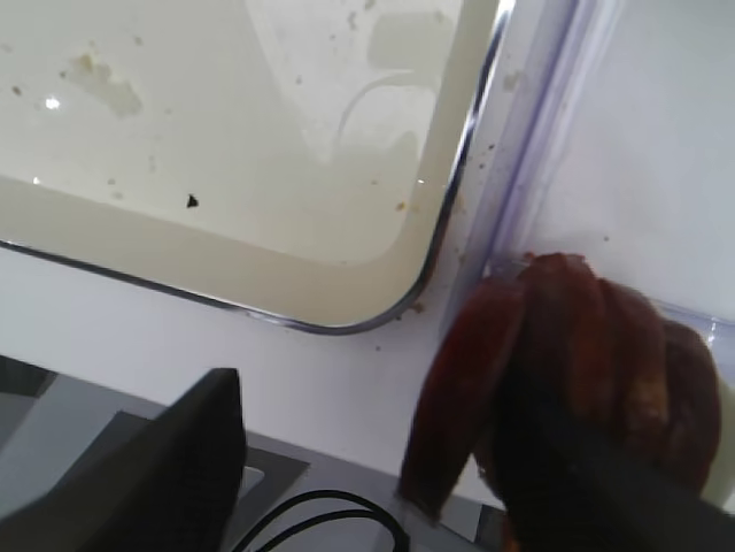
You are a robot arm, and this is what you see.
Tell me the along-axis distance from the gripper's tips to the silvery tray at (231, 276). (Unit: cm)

~5.1 centimeters

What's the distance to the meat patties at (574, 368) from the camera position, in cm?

~10.3 centimeters

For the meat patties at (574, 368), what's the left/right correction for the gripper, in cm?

right 3.7 centimeters

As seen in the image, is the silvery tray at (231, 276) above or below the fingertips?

above

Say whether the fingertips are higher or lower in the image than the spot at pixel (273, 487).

higher

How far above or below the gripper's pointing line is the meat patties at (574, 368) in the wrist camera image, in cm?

up 1.8 centimeters

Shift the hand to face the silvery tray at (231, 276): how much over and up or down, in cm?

left 4.0 centimeters, then up 1.0 centimeters

